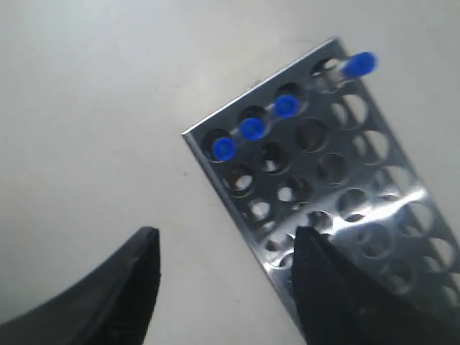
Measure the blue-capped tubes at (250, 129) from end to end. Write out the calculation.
True size ≈ 1.4 cm
Edges: (238, 129), (264, 129)
Size in the image = 264 - 238 = 26 px
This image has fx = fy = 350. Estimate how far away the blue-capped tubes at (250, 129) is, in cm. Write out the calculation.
Depth = focal length * true size / size in the image = 350 * 1.4 / 26 = 18.8 cm
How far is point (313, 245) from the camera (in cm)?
10.2
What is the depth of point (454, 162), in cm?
30.3
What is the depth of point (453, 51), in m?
0.30
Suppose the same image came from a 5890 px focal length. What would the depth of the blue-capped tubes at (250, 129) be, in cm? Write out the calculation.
Depth = focal length * true size / size in the image = 5890 * 1.4 / 26 = 317.2 cm
